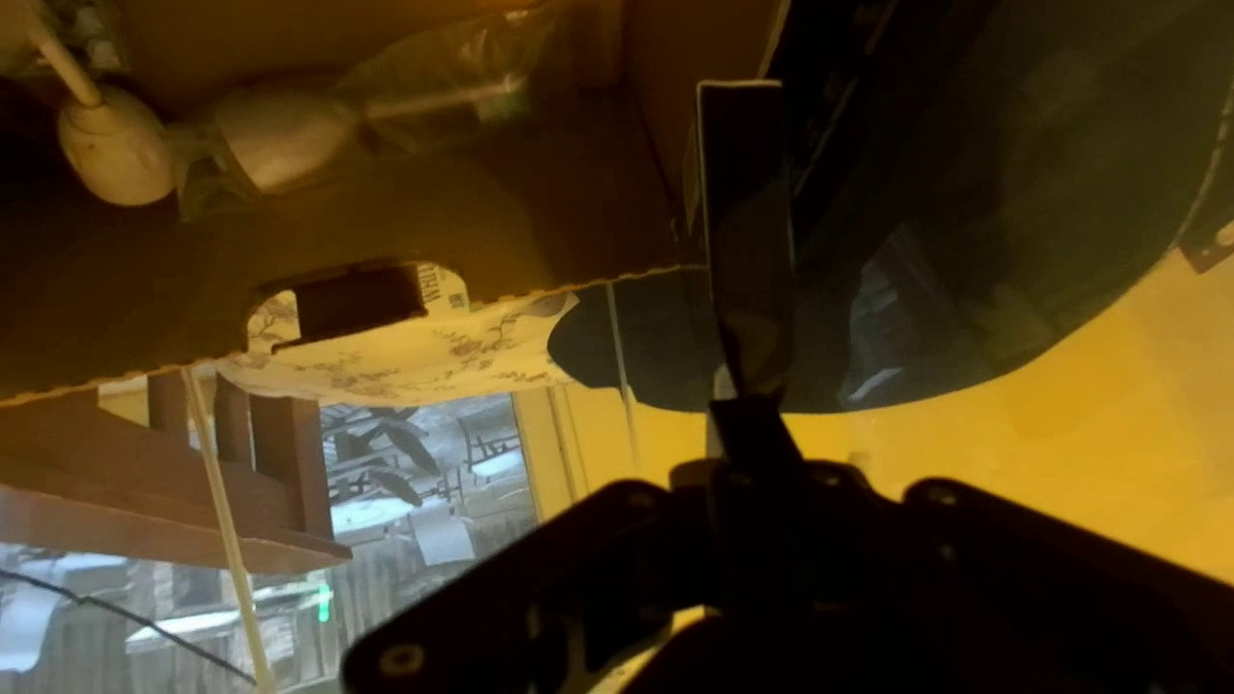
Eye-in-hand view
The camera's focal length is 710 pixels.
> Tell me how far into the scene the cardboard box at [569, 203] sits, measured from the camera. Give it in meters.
Looks like 0.309 meters.
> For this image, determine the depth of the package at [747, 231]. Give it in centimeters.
About 16.5 centimeters from the camera.
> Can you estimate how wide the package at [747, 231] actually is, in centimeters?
Just about 2.0 centimeters.
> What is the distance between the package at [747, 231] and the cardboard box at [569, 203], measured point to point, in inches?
roughly 6.2 inches
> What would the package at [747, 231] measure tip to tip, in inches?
2.9 inches end to end.
